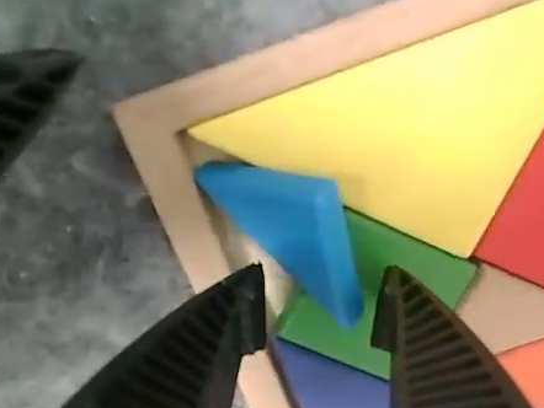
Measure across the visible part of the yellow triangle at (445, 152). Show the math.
True span ≈ 4.6 cm
Edges: (407, 48), (478, 241)
Apparent span = √((478 - 407)² + (241 - 48)²) = 206 px
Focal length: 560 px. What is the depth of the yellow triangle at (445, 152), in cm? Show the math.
Distance from the camera = focal length · true span / apparent span = 560 · 4.6 / 206 = 12.5 cm
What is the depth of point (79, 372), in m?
0.145
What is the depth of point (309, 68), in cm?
11.9
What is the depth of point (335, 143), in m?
0.122
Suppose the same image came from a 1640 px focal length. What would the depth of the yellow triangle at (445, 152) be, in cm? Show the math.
Distance from the camera = focal length · true span / apparent span = 1640 · 4.6 / 206 = 36.6 cm
